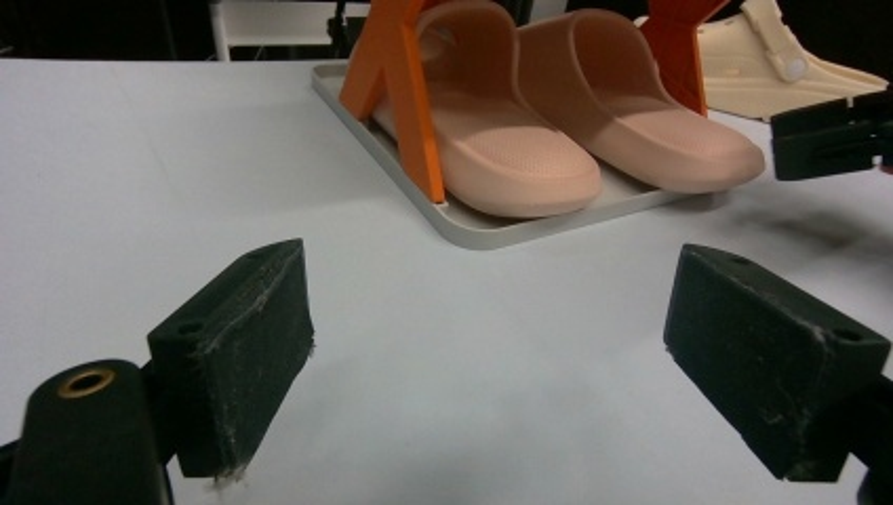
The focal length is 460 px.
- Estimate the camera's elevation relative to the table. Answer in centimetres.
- 14 cm
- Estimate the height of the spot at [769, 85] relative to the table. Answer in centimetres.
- 3 cm
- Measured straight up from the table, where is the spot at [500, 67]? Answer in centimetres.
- 5 cm
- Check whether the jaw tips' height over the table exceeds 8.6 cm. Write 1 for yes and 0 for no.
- 0
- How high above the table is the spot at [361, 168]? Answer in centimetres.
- 0 cm
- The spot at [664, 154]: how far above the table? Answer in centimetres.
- 3 cm
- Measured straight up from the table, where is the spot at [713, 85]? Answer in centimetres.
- 2 cm
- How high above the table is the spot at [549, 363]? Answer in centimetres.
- 0 cm
